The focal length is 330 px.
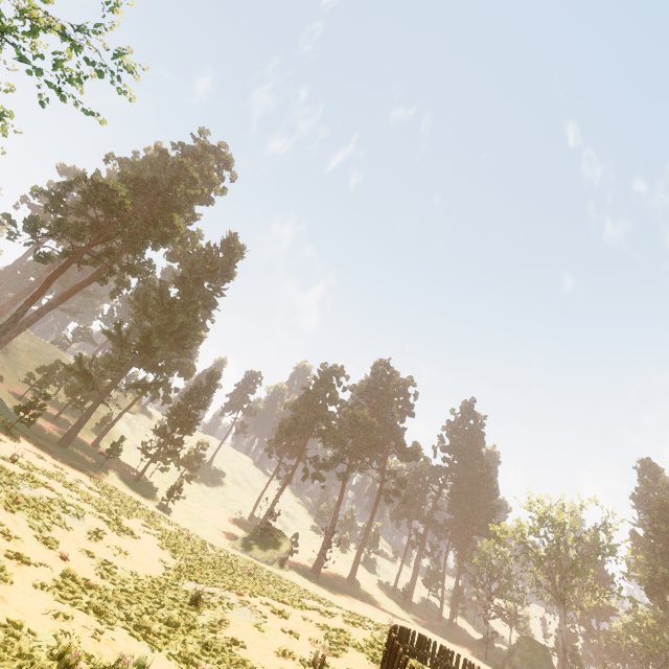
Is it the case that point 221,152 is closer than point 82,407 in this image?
No

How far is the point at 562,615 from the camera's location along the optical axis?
4500 cm

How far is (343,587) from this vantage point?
47375 millimetres

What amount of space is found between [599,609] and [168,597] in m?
87.7

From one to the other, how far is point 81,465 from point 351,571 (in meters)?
42.9

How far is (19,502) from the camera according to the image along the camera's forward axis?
1329 centimetres

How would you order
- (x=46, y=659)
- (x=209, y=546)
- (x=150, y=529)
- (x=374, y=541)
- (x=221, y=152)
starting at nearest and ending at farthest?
(x=46, y=659) < (x=150, y=529) < (x=209, y=546) < (x=221, y=152) < (x=374, y=541)

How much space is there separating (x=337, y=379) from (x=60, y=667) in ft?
179

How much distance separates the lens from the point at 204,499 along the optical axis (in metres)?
59.7

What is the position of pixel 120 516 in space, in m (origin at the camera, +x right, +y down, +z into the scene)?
(-13.21, 11.27, 20.67)

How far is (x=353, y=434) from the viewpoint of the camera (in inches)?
2299

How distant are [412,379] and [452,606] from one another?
39861mm

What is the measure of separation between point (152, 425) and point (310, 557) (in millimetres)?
44206

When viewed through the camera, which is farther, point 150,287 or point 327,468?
point 327,468

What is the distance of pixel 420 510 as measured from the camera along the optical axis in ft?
219

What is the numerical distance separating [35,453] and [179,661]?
2282 centimetres

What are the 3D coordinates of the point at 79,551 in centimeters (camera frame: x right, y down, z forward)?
(-995, 848, 1308)

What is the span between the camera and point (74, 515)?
624 inches

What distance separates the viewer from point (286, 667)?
34.2ft

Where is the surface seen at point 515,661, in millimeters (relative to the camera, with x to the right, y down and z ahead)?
(22365, 40283, 41250)

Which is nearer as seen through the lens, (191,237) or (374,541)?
(191,237)

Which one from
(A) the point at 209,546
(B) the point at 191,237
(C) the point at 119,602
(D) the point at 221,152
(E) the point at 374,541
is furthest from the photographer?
(E) the point at 374,541

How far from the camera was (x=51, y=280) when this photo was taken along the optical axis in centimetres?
2836
